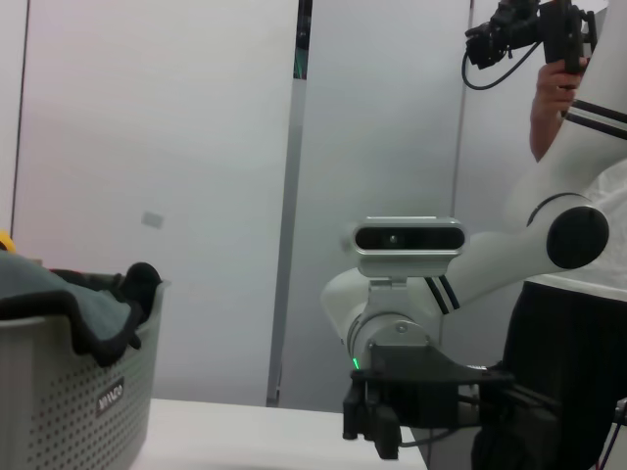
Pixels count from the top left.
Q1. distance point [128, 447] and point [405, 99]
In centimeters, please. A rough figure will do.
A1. 114 centimeters

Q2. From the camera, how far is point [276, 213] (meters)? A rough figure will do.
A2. 0.94 meters

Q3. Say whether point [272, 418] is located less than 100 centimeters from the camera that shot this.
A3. Yes

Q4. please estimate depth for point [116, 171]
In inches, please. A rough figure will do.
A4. 35 inches

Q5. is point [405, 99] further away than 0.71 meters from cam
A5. Yes

